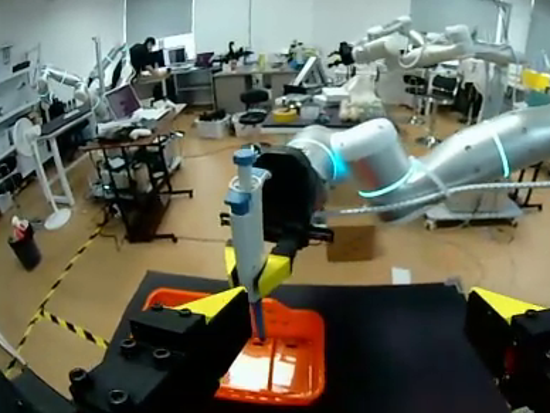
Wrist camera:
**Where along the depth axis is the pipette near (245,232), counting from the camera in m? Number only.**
0.24

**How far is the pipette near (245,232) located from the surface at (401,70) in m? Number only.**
1.37

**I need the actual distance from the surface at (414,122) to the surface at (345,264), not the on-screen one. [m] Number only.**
2.97

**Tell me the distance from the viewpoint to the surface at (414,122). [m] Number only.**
3.75

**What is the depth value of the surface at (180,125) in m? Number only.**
4.17

